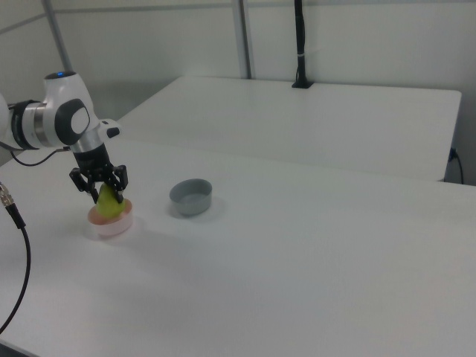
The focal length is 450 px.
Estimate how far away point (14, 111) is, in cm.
93.3
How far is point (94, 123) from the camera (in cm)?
104.5
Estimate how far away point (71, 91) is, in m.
0.966
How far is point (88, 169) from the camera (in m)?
1.087
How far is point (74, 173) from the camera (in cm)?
113.4
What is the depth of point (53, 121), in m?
0.910
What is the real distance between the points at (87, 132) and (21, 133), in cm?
14.6
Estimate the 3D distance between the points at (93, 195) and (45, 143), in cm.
26.0
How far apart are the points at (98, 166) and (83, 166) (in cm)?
3.5
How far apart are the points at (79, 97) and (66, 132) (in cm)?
10.4
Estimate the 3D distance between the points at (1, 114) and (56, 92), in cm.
23.9
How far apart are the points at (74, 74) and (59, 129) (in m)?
0.141
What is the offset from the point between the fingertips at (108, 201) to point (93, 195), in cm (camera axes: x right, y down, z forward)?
-3.5, -1.4, -1.9
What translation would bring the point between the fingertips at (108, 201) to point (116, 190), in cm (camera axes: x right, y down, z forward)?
3.0, -2.8, -4.0
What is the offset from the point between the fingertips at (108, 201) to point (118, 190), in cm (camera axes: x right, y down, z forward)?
3.5, -3.0, -3.7
